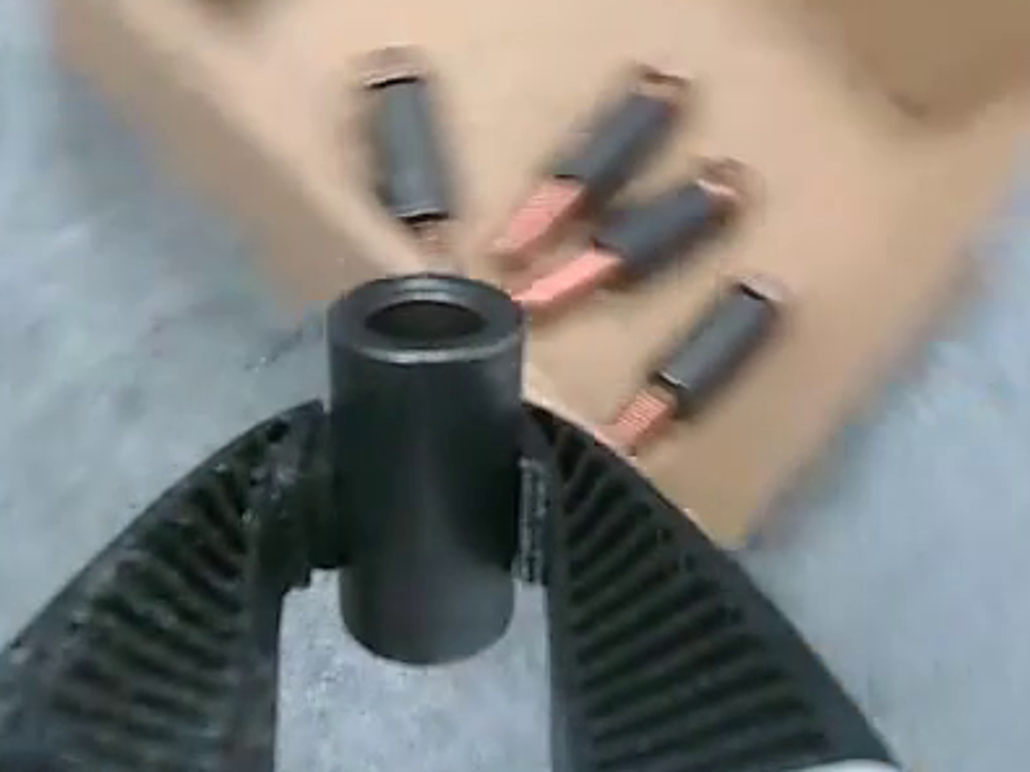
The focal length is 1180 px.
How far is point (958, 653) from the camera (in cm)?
32.2
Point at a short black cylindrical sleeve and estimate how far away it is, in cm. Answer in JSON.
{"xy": [428, 575], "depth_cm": 12.7}
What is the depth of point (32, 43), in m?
0.284
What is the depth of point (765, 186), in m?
0.338
